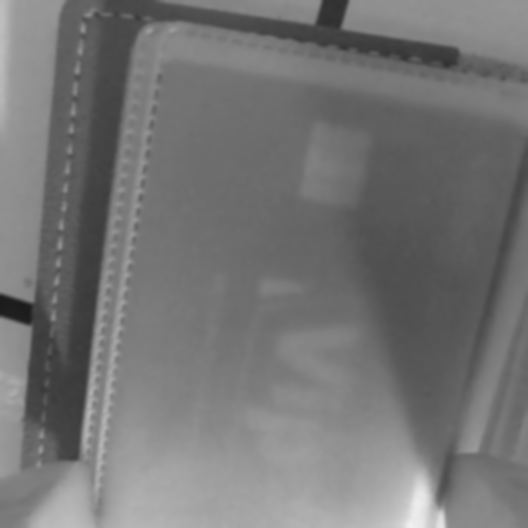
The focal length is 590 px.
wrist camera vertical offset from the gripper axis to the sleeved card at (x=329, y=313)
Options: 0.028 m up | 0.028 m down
0.028 m up
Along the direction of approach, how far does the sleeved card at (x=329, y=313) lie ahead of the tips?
0.008 m.
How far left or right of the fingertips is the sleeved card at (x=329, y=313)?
0.009 m right.
